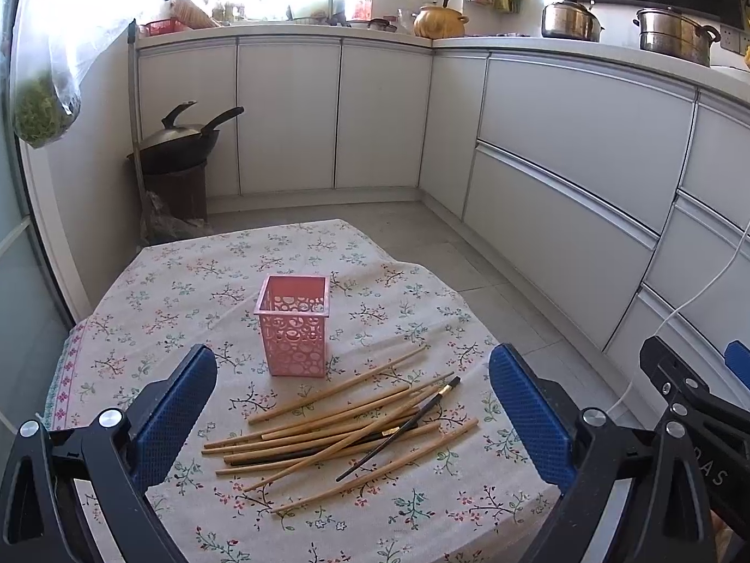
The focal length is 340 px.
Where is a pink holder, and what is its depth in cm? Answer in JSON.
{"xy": [294, 327], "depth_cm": 34.0}
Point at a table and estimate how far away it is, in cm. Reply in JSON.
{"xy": [399, 542], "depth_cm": 21.1}
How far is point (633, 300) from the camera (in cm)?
55.3
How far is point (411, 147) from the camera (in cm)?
143.6
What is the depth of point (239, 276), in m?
0.53
